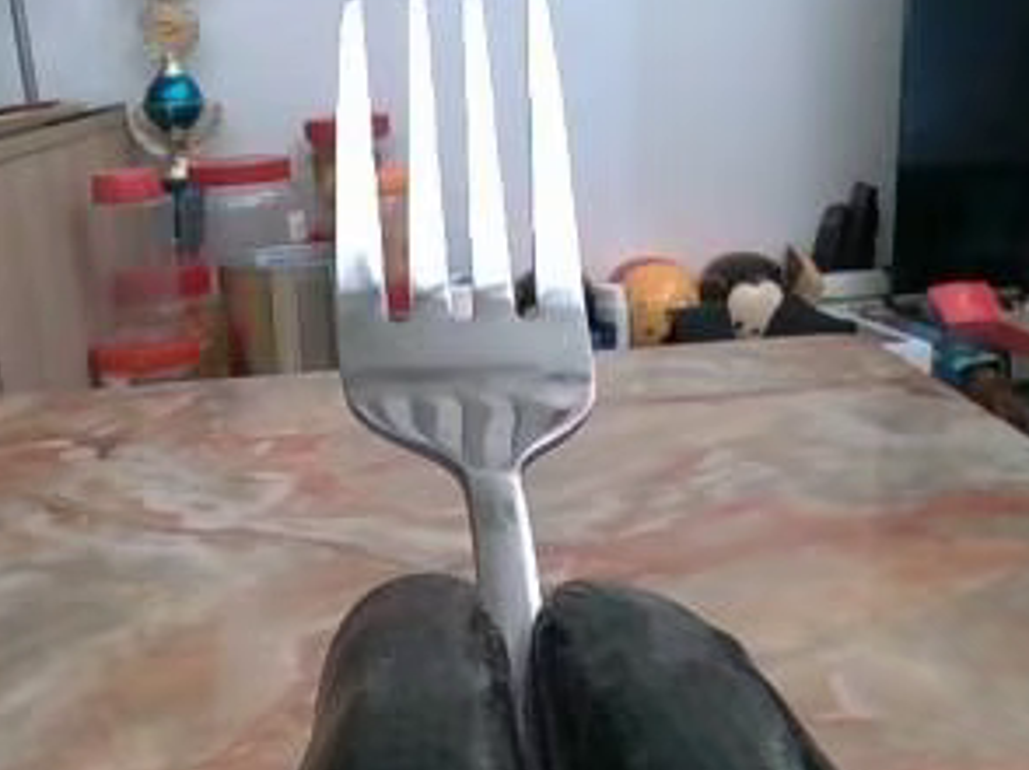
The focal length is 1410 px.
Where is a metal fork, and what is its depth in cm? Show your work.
Pixel: (481, 386)
Endpoints: (342, 348), (585, 321)
Size in pixels = √((585 − 342)² + (348 − 321)²) = 244 px
Real size ≈ 2.3 cm
Depth = focal length × real size ÷ size in pixels = 1410 × 2.3 ÷ 244 = 13.3 cm
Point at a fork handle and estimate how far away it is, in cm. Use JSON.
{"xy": [495, 491], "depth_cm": 12.0}
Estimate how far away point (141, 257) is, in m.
1.343
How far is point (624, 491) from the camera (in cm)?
68.0
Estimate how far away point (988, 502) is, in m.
0.621
